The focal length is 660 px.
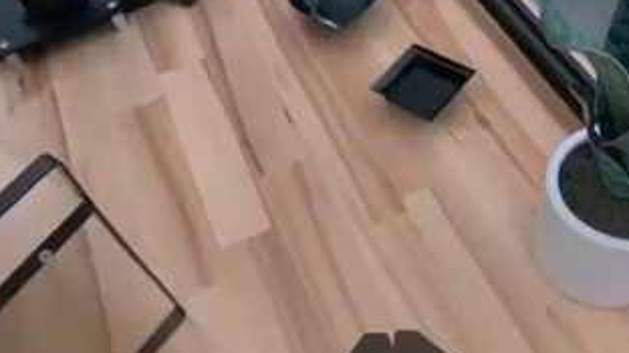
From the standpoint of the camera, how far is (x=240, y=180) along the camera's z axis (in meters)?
0.521

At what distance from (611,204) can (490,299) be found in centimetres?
9.9

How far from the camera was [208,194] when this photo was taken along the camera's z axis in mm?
518

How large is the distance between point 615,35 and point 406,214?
19.1cm

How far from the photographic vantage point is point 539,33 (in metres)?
0.548

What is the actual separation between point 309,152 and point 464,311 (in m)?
0.182

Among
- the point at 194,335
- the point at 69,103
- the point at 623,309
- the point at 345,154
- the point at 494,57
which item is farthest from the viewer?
the point at 69,103

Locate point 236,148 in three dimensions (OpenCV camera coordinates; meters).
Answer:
(-0.063, -0.022, 0.543)

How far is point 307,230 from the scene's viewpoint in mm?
483

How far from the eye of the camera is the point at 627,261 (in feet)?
1.192

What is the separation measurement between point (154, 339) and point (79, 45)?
0.338 meters

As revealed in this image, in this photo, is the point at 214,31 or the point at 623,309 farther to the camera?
the point at 214,31

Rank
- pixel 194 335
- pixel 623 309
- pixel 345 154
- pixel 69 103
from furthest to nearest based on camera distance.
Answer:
pixel 69 103 → pixel 345 154 → pixel 194 335 → pixel 623 309

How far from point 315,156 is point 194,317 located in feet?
0.523

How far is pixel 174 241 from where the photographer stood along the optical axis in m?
0.495

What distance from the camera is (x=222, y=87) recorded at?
1.931 ft

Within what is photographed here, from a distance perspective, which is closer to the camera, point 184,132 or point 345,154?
point 345,154

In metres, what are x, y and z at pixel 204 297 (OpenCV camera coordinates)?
(-0.078, 0.086, 0.461)

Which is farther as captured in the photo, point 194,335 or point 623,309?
point 194,335

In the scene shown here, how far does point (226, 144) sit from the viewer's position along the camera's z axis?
546 millimetres

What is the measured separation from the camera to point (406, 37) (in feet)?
1.942

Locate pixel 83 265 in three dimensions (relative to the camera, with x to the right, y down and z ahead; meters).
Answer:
(-0.174, 0.067, 0.493)

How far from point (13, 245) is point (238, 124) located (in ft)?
0.859
